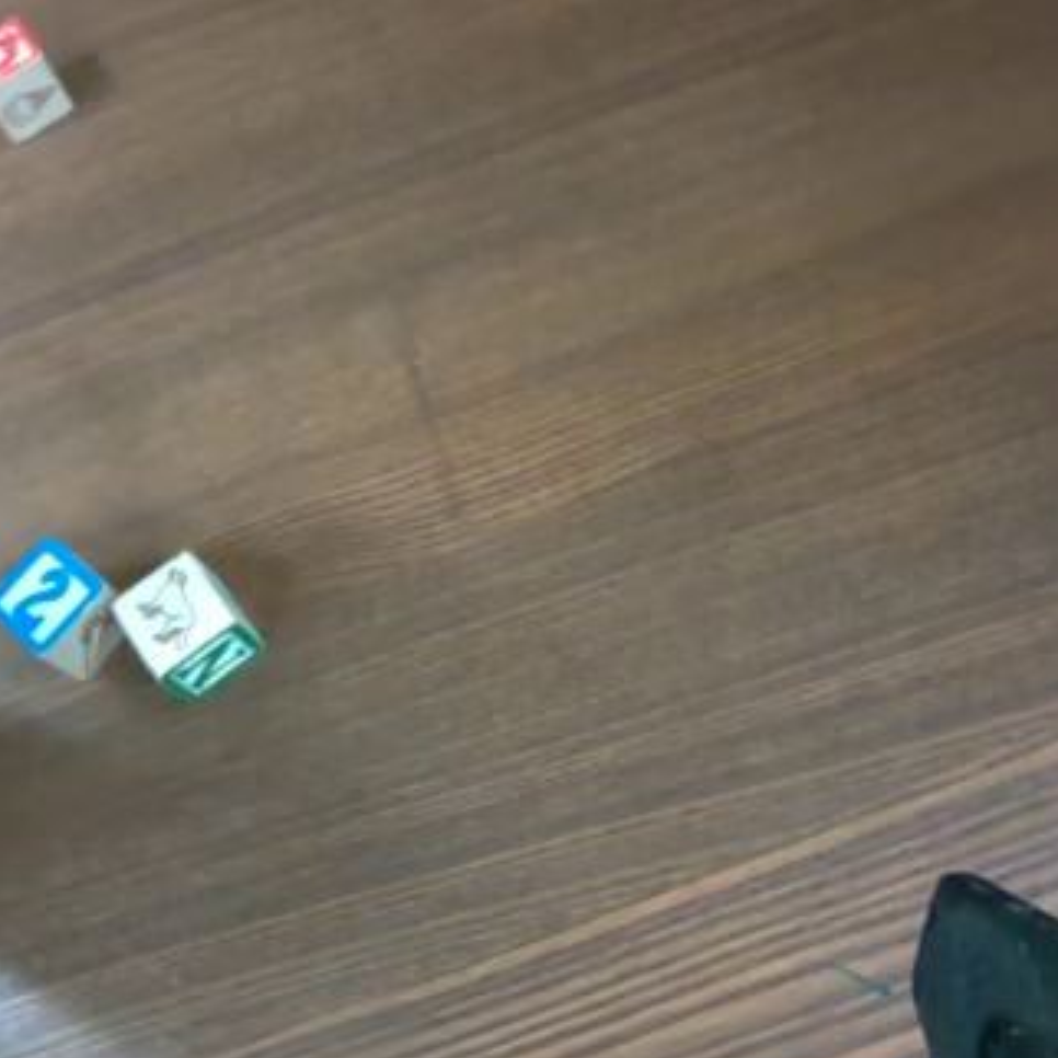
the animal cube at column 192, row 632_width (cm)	3
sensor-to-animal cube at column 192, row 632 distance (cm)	31
